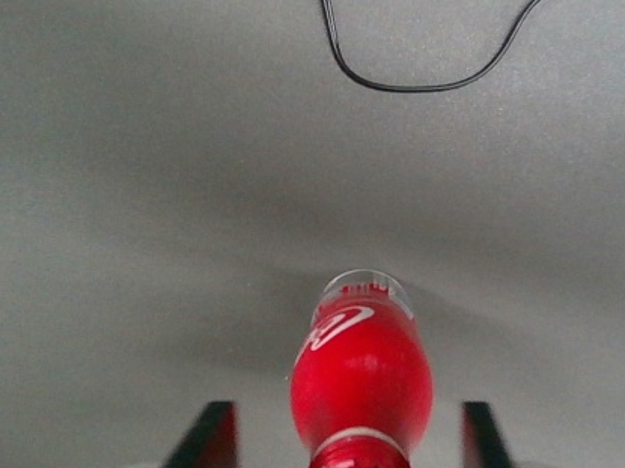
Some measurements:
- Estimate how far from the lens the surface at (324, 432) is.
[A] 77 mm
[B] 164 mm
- [B]
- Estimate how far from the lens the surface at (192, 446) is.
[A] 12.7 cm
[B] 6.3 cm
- [A]
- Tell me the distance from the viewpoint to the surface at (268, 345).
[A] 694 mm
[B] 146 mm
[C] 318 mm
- [C]
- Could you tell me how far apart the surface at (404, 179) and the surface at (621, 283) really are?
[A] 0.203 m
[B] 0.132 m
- [B]
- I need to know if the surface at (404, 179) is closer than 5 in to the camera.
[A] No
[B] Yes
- [A]
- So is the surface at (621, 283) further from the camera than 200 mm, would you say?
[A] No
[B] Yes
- [B]
